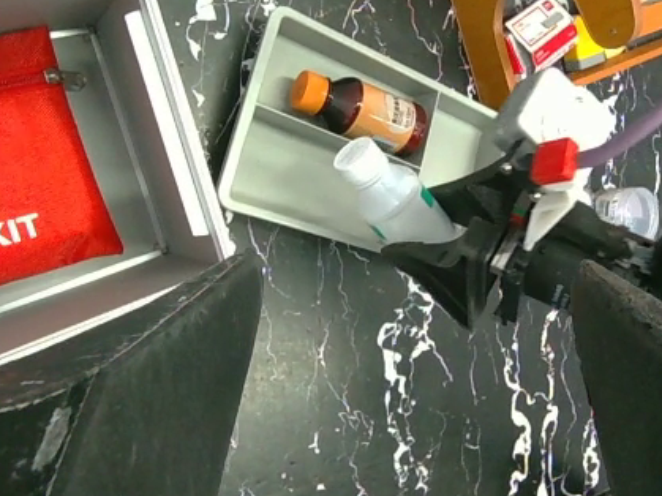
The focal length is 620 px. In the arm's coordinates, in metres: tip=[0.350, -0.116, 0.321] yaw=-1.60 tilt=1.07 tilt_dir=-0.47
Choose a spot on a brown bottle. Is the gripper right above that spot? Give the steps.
Brown bottle: pixel (356, 109)
Where the gripper would land: (125, 234)
Error right in the picture ≈ 0.142 m
Error up in the picture ≈ 0.087 m
Picture right, in the arm's axes = (cos(yaw), sin(yaw)) = (cos(-1.60), sin(-1.60)) = (-0.029, -1.000)
Picture up, in the arm's axes = (-sin(yaw), cos(yaw)) = (1.000, -0.029)
Move = error right * picture right + error up * picture up = 0.142 * (-0.029, -1.000) + 0.087 * (1.000, -0.029) = (0.083, -0.145) m
Goal = tip + move = (0.350, -0.116) + (0.083, -0.145) = (0.433, -0.261) m
Length of the move = sqrt(0.083^2 + (-0.145)^2) = 0.167 m
Lined up (within 0.02 m)? 0.167 >= 0.02, so no
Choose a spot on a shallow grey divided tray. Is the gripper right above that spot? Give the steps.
Shallow grey divided tray: pixel (278, 177)
Where the gripper would land: (125, 234)
Error right in the picture ≈ 0.103 m
Error up in the picture ≈ 0.040 m
Picture right, in the arm's axes = (cos(yaw), sin(yaw)) = (cos(-1.60), sin(-1.60)) = (-0.029, -1.000)
Picture up, in the arm's axes = (-sin(yaw), cos(yaw)) = (1.000, -0.029)
Move = error right * picture right + error up * picture up = 0.103 * (-0.029, -1.000) + 0.040 * (1.000, -0.029) = (0.037, -0.104) m
Goal = tip + move = (0.350, -0.116) + (0.037, -0.104) = (0.387, -0.220) m
Length of the move = sqrt(0.037^2 + (-0.104)^2) = 0.110 m
Lined up (within 0.02 m)? 0.110 >= 0.02, so no
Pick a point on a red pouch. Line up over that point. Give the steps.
Red pouch: pixel (15, 207)
Where the gripper would land: (125, 234)
Error right in the picture ≈ -0.061 m
Error up in the picture ≈ 0.015 m
Picture right, in the arm's axes = (cos(yaw), sin(yaw)) = (cos(-1.60), sin(-1.60)) = (-0.029, -1.000)
Picture up, in the arm's axes = (-sin(yaw), cos(yaw)) = (1.000, -0.029)
Move = error right * picture right + error up * picture up = -0.061 * (-0.029, -1.000) + 0.015 * (1.000, -0.029) = (0.017, 0.061) m
Goal = tip + move = (0.350, -0.116) + (0.017, 0.061) = (0.367, -0.055) m
Length of the move = sqrt(0.017^2 + 0.061^2) = 0.063 m
Lined up to begin with (within 0.02 m)? 0.063 >= 0.02, so no
